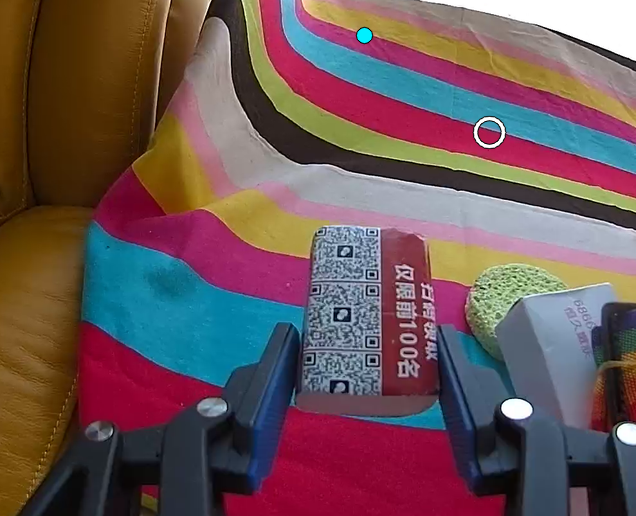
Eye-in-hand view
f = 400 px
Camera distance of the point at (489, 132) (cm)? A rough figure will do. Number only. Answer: 42
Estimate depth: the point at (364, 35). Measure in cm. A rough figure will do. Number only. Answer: 46
